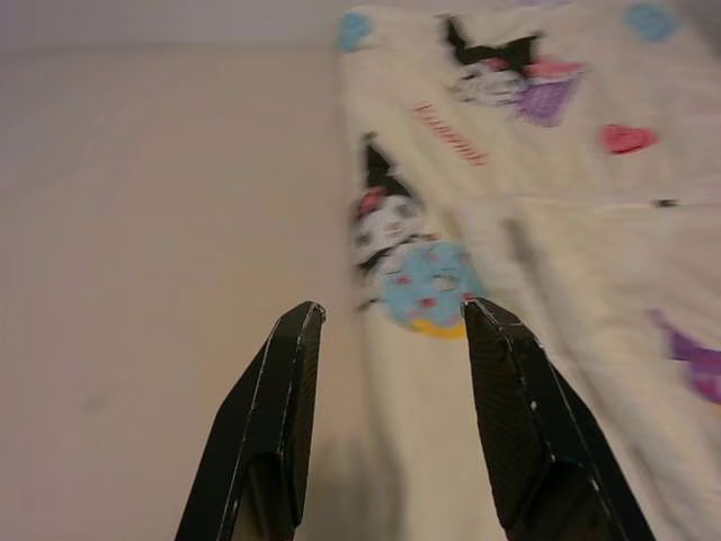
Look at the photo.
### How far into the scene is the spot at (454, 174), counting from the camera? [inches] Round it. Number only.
24

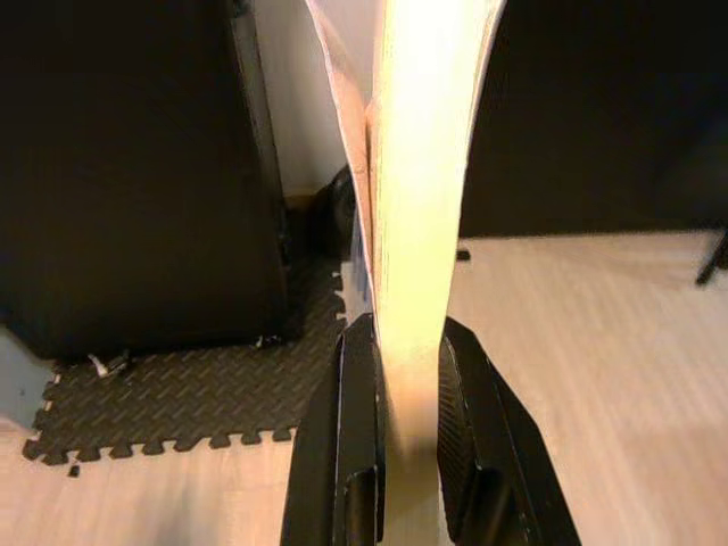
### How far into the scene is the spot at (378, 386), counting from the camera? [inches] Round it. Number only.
3

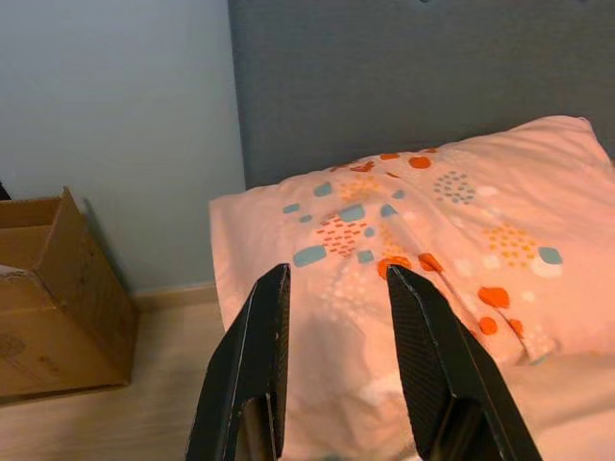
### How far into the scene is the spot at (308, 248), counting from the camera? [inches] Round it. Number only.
18

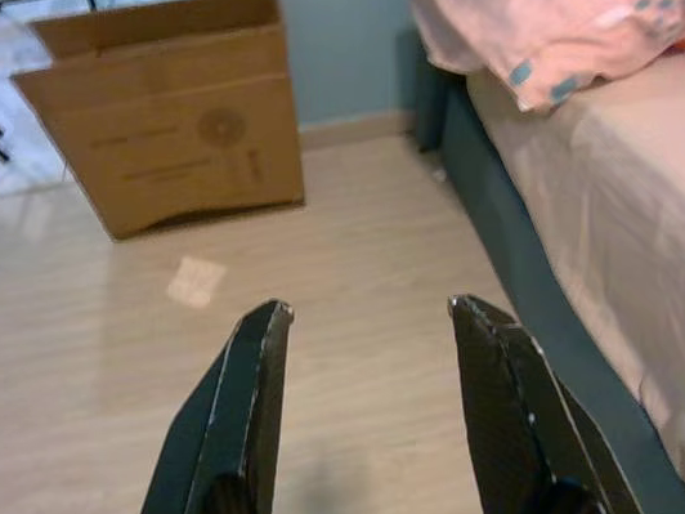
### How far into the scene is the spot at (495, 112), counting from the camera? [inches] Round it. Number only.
35

